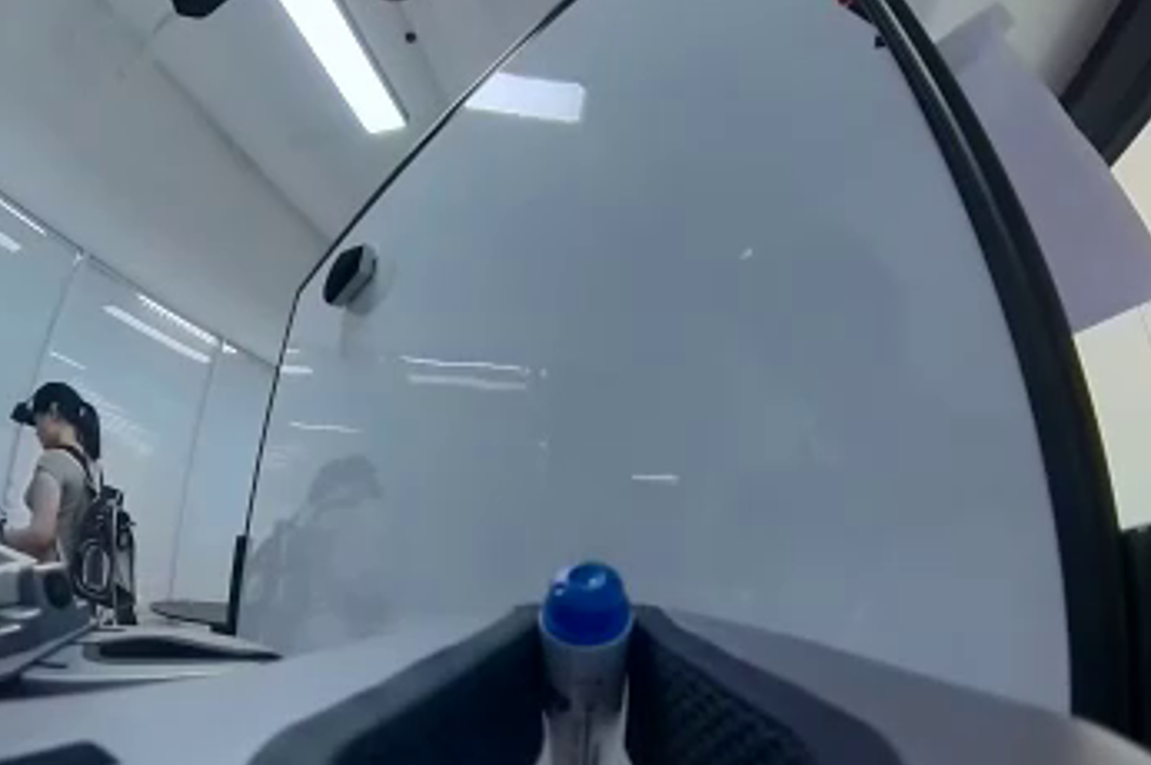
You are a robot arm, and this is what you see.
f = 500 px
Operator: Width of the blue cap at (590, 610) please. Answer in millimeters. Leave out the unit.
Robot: 17
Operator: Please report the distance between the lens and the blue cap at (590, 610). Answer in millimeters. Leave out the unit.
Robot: 93
